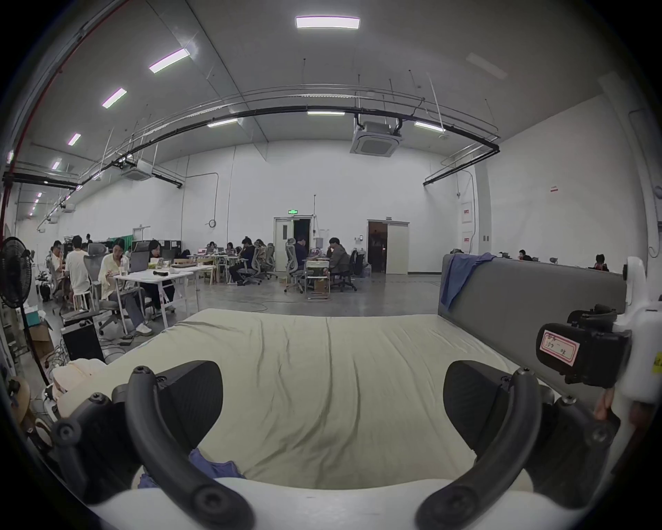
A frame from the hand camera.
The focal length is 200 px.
The spot at <290, 235> is at a depth of 23.8 feet.
From the viewpoint of this photo, the spot at <397, 106> is 13.6 feet away.
The camera sees the spot at <278, 212> at a depth of 23.4 feet.
The real-world distance between the spot at <397, 106> and the spot at <221, 140> is approximately 21.7 feet.
Looking through the camera, the spot at <377, 283> is about 18.6 feet away.
Looking at the spot at <277, 381> and the spot at <221, 140>, what sits nearer the lens is the spot at <277, 381>.
The actual distance between the spot at <320, 302> and the spot at <290, 235> is close to 14.1 feet.
